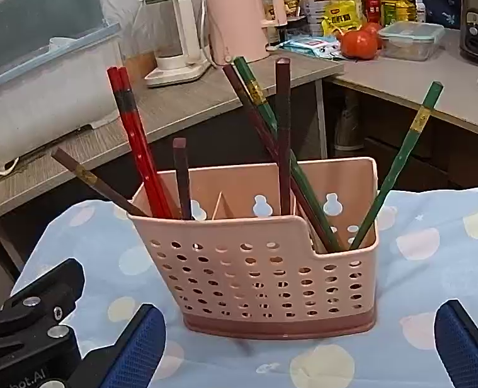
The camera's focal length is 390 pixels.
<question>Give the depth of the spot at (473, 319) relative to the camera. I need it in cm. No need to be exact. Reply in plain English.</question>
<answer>Close to 29cm.</answer>
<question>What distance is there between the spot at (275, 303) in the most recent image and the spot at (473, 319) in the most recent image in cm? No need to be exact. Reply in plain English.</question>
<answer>They're about 18cm apart.</answer>
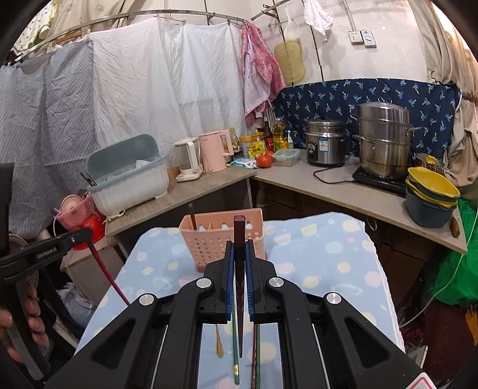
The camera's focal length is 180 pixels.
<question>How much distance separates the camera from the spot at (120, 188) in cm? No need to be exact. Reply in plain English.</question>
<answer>69cm from the camera.</answer>
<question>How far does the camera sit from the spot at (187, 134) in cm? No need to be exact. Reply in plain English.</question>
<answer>Maybe 108cm.</answer>
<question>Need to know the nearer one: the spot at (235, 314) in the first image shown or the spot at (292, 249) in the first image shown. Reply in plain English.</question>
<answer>The spot at (292, 249) in the first image shown, I think.</answer>
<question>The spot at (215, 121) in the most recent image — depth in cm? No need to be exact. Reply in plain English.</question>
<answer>Approximately 120cm.</answer>
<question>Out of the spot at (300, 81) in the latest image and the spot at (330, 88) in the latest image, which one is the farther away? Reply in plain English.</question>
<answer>The spot at (300, 81) in the latest image lies farther out.</answer>
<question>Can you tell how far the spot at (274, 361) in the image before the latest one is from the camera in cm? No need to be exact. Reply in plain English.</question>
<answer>Roughly 32cm.</answer>
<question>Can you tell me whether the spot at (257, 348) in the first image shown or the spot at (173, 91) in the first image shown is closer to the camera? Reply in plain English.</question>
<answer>The spot at (257, 348) in the first image shown, it seems.</answer>
